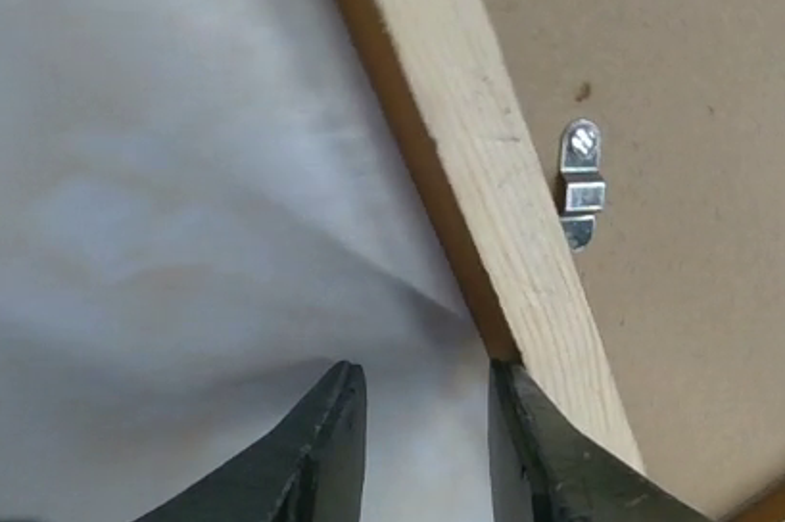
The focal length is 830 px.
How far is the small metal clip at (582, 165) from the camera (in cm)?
15.4
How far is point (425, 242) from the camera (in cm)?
14.8
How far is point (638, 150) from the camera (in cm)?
15.6
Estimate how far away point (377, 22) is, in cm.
12.1
